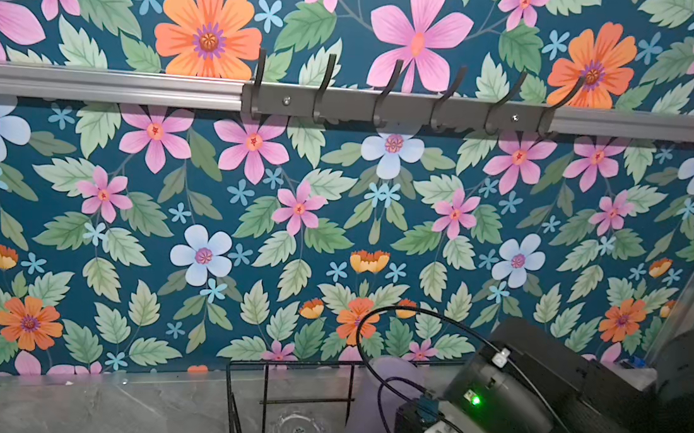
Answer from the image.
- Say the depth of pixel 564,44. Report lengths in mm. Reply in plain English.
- The range from the camera to pixel 564,44 is 619 millimeters.
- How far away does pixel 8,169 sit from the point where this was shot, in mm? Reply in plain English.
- The distance between the lens and pixel 8,169 is 444 millimeters.
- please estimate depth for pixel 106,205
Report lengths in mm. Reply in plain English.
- The camera is separated from pixel 106,205 by 496 millimeters.
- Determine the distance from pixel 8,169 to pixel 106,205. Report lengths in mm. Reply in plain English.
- The segment joining pixel 8,169 and pixel 106,205 has a length of 118 millimeters.
